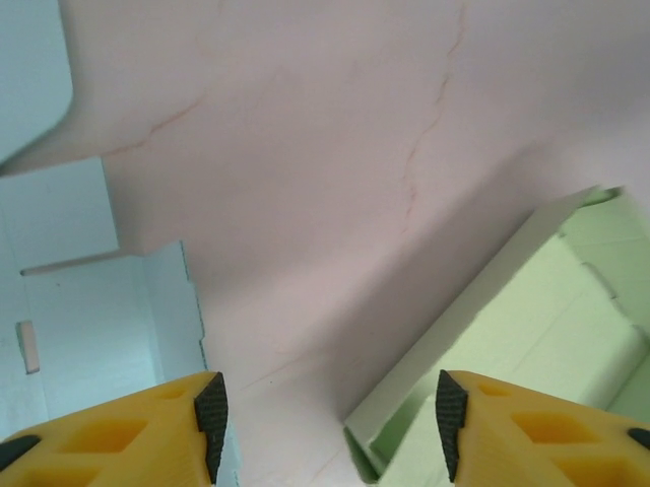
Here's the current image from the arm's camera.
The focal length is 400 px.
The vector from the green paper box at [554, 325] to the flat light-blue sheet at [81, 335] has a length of 21.8 cm.
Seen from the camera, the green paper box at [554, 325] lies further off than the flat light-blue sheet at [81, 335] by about 4.5 cm.
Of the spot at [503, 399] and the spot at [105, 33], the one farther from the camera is the spot at [105, 33].
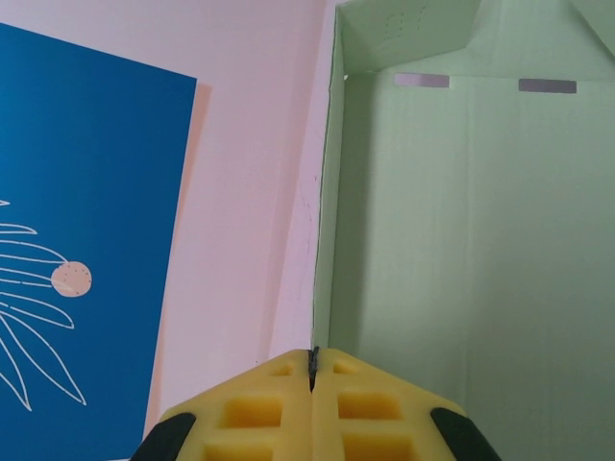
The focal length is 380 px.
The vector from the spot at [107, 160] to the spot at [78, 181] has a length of 3.4 cm.
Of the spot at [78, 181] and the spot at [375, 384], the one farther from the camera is the spot at [78, 181].
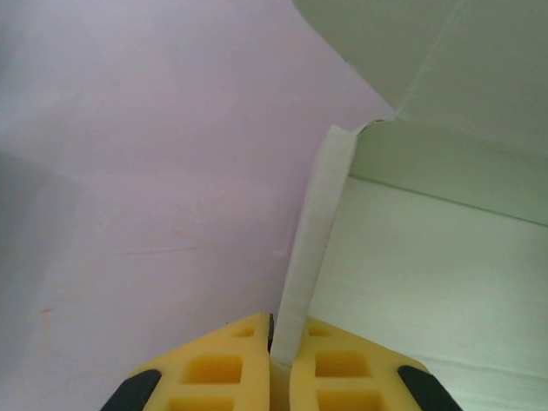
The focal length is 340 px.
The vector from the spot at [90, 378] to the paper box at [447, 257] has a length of 12.2 cm.
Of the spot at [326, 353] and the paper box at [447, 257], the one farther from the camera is the paper box at [447, 257].
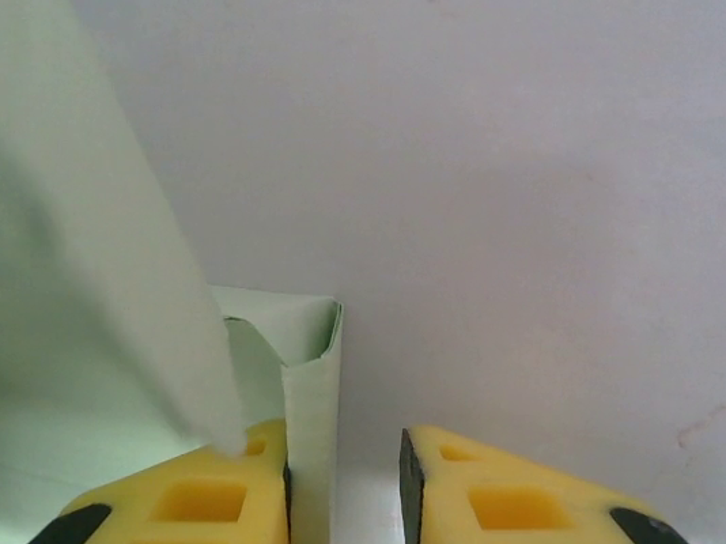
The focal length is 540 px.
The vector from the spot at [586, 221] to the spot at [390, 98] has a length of 4.3 cm.
